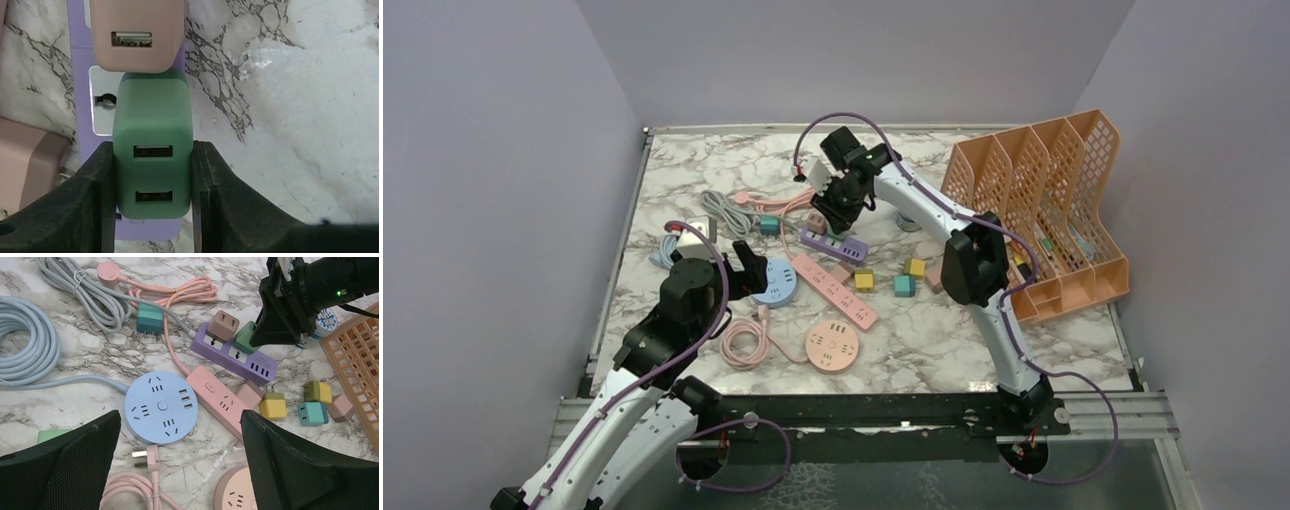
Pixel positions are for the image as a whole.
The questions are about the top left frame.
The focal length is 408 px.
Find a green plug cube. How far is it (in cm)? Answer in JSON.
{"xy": [151, 137], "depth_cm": 12.7}
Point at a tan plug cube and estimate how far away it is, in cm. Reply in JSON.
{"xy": [135, 6], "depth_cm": 11.8}
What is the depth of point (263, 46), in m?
0.200
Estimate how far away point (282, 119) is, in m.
0.215
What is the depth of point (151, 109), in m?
0.131
